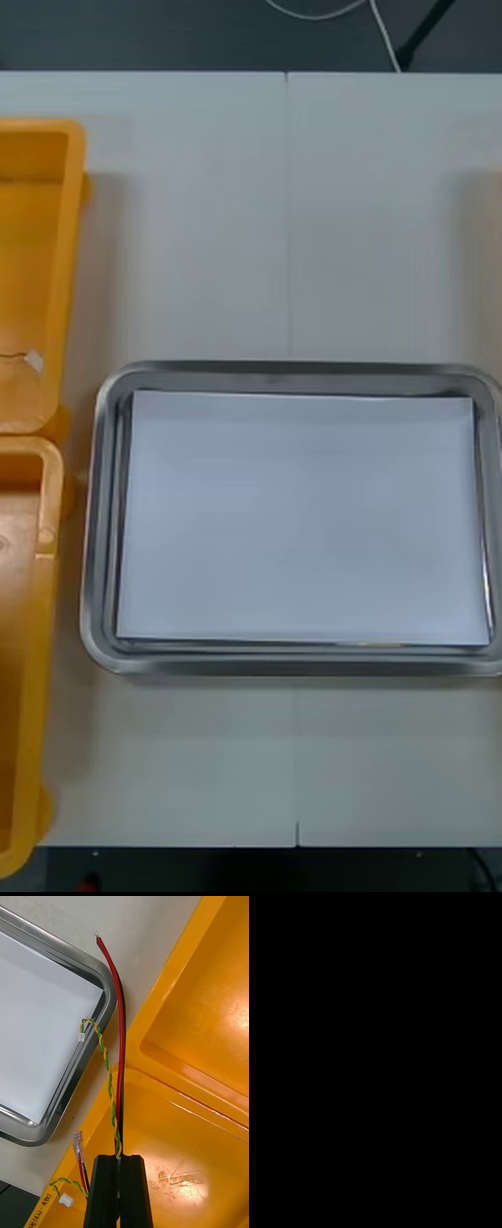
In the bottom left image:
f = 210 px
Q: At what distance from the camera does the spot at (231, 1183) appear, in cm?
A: I'd say 31.7 cm.
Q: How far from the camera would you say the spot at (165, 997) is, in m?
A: That's 0.182 m.
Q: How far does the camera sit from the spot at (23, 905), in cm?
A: 22.3 cm or so.
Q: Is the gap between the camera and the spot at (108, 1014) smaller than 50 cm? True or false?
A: true
